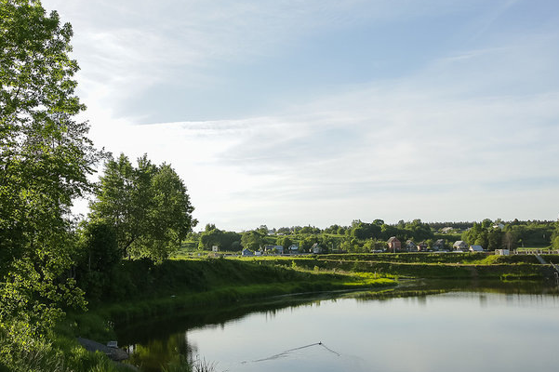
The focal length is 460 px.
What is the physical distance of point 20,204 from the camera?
1213cm

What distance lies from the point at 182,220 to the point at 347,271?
4006cm

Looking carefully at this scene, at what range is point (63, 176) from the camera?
42.8 ft

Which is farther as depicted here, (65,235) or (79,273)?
(79,273)

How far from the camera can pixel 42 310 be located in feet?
42.2

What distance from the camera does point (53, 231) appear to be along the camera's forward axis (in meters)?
12.8

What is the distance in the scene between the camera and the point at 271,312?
1567 inches

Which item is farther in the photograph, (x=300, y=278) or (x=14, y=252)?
(x=300, y=278)

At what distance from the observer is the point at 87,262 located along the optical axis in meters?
32.7

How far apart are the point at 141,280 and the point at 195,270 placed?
8.98m

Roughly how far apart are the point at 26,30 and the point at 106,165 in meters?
28.4

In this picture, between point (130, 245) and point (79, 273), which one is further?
point (130, 245)

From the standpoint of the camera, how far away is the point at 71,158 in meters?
13.4

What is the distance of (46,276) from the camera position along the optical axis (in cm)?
1280

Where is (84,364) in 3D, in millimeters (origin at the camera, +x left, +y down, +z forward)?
(7237, 6588, 16392)

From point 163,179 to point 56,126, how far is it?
107 ft

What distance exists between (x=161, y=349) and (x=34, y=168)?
14959mm

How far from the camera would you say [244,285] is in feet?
173

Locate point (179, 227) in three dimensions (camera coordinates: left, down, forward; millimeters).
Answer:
(9922, 4098, 44707)

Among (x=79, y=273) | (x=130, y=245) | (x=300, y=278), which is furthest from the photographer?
(x=300, y=278)

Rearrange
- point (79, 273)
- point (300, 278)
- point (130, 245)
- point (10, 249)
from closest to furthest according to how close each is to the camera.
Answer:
point (10, 249)
point (79, 273)
point (130, 245)
point (300, 278)

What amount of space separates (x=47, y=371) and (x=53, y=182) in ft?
16.8

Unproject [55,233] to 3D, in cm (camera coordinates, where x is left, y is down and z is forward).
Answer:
(654, 140, 1281)
